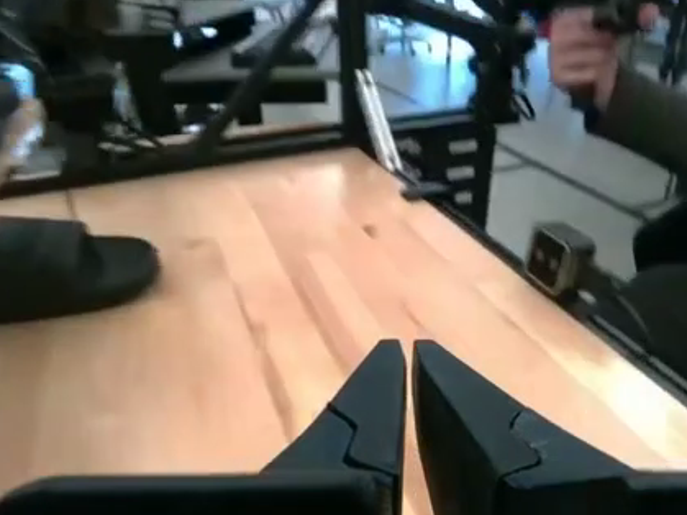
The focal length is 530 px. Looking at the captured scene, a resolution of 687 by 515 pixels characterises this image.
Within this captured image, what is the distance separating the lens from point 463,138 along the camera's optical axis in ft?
2.722

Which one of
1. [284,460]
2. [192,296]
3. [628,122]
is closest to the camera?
[284,460]

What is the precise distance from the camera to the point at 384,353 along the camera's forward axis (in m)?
0.097

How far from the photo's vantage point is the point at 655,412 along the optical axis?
1.054ft

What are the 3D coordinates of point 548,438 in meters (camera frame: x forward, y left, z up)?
(0.064, -0.025, -0.022)

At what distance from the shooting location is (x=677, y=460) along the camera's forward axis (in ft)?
0.951

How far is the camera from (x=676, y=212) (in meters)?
0.868

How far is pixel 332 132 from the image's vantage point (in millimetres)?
814

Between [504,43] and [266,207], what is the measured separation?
45.7 centimetres

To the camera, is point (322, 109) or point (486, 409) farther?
point (322, 109)

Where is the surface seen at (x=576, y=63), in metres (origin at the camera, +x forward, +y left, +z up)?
(0.582, -0.258, 0.215)

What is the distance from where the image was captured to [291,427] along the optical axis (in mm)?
321

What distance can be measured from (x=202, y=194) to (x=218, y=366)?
332mm

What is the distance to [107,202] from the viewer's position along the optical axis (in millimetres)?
639

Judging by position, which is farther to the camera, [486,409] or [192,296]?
[192,296]

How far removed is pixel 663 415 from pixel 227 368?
283mm

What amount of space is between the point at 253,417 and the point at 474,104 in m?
0.680
